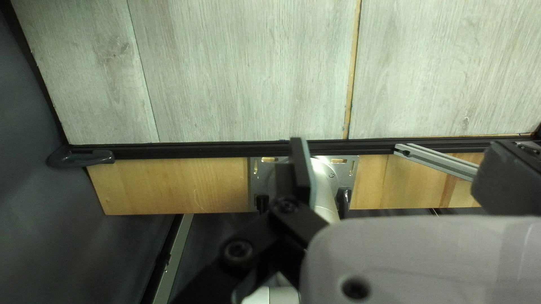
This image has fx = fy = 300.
Estimate the distance from the camera to pixel (290, 215). Measure in millimeters. Reply in plain English.
=> The camera's distance to pixel (290, 215) comes out to 102 mm.
What is the distance between the camera and pixel (367, 125) in millimeters? Reply in plain English.
=> The camera's distance to pixel (367, 125) comes out to 491 mm.
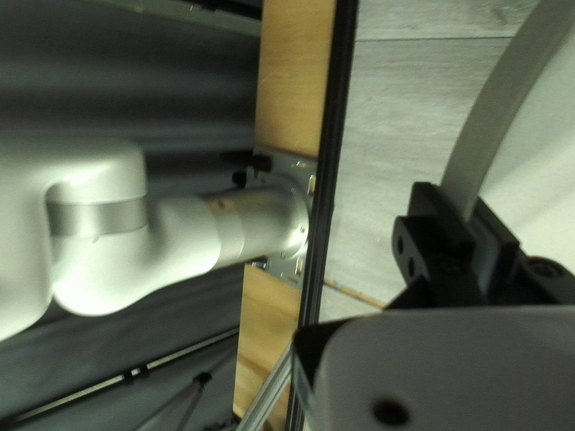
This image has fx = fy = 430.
Estimate the distance from the camera to pixel (167, 283). Measure in millimeters. Reply in plain English.
=> The camera's distance to pixel (167, 283) comes out to 466 mm.
What is the distance between the camera and pixel (163, 319) in millimeters? Reply in plain English.
=> The camera's distance to pixel (163, 319) comes out to 936 mm.
